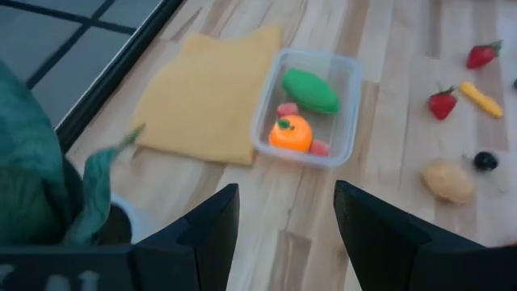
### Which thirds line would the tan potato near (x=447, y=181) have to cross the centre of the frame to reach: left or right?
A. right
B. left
B. left

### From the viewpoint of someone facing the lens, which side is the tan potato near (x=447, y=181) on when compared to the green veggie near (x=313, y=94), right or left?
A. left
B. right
A. left

